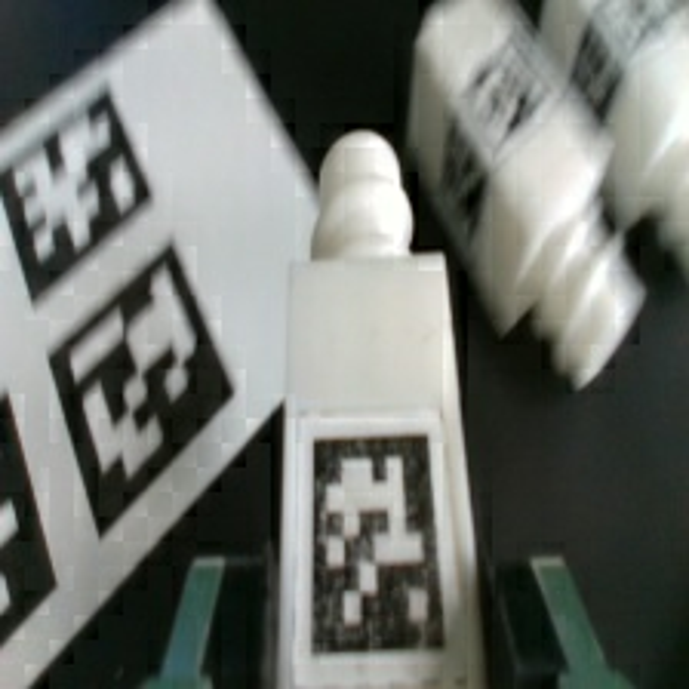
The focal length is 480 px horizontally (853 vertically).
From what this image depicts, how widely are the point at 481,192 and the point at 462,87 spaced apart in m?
0.022

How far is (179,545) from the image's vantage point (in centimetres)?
15.1

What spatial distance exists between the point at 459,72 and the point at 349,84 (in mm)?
61

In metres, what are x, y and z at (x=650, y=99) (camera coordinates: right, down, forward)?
(0.109, -0.049, 0.176)

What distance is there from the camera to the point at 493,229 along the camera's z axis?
0.167 meters

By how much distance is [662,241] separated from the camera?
0.190 m

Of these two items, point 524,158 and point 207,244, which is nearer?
point 524,158

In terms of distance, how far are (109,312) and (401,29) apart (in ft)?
0.476

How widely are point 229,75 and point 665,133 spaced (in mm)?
174

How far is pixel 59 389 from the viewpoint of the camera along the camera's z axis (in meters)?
0.167

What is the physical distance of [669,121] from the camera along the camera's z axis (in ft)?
0.565

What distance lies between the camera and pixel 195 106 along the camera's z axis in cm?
21.2

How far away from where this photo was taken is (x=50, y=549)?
15.0cm

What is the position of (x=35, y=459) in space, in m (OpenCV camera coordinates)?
(-0.102, 0.022, 0.159)

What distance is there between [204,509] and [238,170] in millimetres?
83

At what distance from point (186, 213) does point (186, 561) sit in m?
0.080

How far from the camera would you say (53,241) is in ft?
0.615

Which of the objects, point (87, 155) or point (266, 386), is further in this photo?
point (87, 155)

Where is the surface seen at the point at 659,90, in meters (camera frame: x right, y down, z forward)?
(0.111, -0.050, 0.174)

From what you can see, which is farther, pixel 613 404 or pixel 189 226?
pixel 189 226

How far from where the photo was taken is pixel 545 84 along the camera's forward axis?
6.59 inches
